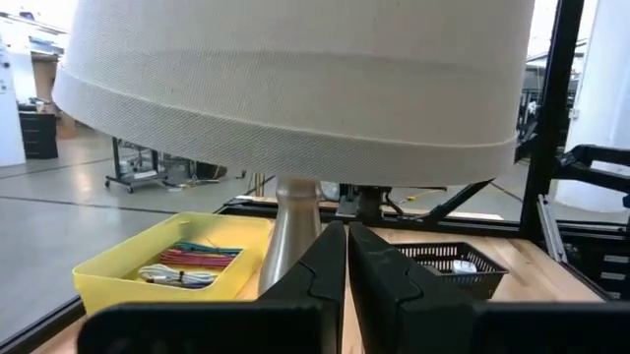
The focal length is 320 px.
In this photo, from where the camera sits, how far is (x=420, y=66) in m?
0.10

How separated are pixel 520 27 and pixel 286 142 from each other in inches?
4.19

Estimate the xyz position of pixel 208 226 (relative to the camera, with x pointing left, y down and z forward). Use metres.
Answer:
(0.215, 0.091, 0.626)

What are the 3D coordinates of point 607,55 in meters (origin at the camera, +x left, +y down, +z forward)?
(-2.346, -1.013, 2.562)

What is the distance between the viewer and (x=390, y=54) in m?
0.10

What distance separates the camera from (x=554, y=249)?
59.0 centimetres

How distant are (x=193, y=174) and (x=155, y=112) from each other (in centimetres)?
402.6

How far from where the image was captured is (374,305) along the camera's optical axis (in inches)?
2.89

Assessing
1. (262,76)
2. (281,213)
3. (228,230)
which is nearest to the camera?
(262,76)

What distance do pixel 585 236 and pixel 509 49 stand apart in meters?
0.72

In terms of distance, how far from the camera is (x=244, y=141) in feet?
0.32

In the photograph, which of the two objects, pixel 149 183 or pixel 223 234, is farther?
pixel 149 183

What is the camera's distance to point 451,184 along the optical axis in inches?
4.65

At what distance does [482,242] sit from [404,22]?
0.67 metres

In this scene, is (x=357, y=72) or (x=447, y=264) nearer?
(x=357, y=72)

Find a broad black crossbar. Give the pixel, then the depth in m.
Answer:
(197, 329), 0.035 m

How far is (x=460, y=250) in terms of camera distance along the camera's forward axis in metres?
0.55

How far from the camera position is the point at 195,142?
0.10 metres
